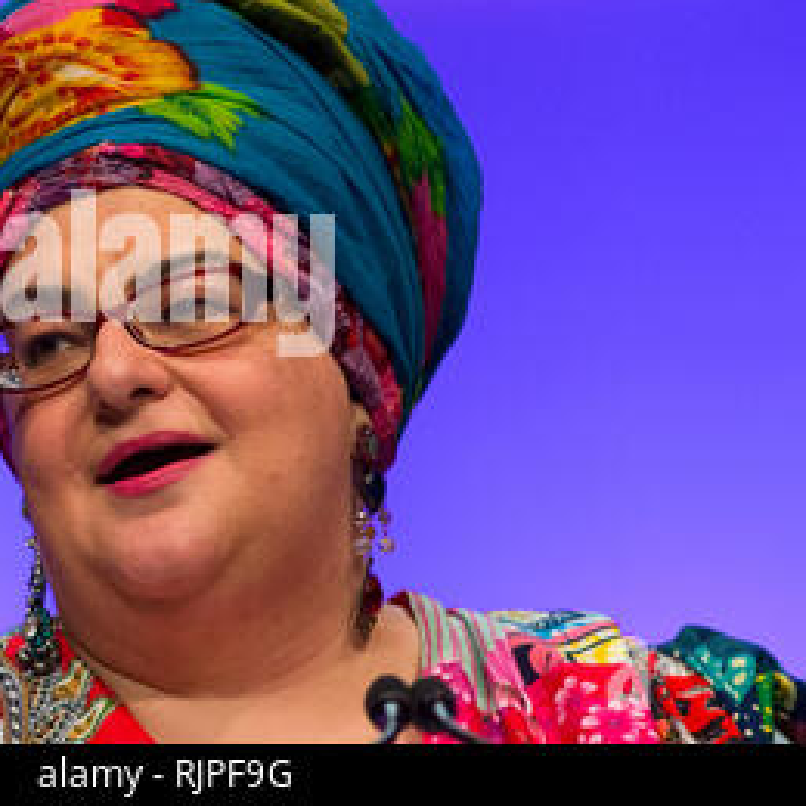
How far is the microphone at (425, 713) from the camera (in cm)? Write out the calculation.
Edges: (377, 741), (485, 741)
Physical size across the line of sight ≈ 4.1 cm
Apparent size = 485 - 377 = 108 px
Focal length ≈ 7670 px
Distance from the camera = focal length × physical size / apparent size = 7670 × 4.1 / 108 = 291.2 cm
